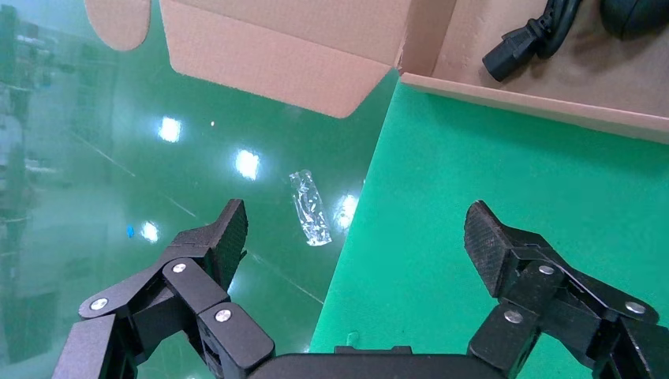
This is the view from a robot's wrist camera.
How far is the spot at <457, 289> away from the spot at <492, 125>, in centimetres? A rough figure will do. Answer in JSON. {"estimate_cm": 13}
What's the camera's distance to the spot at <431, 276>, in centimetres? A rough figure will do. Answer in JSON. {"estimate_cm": 29}
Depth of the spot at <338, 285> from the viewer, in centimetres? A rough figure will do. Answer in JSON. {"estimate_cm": 35}
